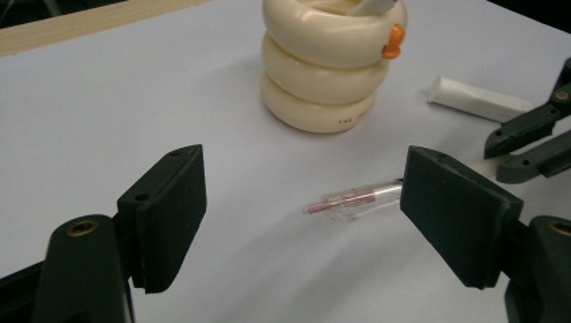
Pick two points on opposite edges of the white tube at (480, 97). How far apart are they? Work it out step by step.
Physical span ≈ 2.4 cm
Opposite edges: (476, 114), (483, 88)
Span in the image = √((483 - 476)² + (114 - 88)²) = 27 px
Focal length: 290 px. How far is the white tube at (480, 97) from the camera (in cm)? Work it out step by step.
Distance from the camera = focal length · physical span / span in the image = 290 · 2.4 / 27 = 25.8 cm
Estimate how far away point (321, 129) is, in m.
0.236
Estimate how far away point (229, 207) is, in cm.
20.1
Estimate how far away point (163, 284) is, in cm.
7.6
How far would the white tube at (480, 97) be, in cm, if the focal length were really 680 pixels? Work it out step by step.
Distance from the camera = focal length · physical span / span in the image = 680 · 2.4 / 27 = 60.4 cm
